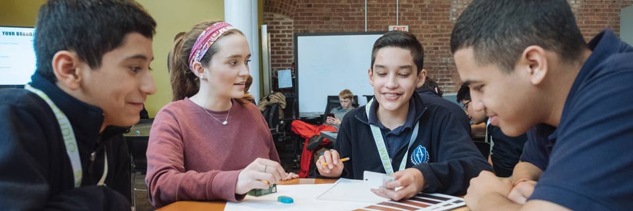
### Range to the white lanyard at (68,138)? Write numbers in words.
one hundred sixteen centimetres

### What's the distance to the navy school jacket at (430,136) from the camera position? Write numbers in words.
one hundred seventy-eight centimetres

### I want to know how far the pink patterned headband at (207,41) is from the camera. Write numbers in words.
one hundred eighty-two centimetres

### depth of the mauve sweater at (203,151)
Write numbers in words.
one hundred seventy-one centimetres

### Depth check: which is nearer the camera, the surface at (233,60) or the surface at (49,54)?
the surface at (49,54)

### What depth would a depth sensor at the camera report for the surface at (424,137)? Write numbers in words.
one hundred seventy-seven centimetres

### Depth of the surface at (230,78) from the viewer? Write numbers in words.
one hundred eighty centimetres

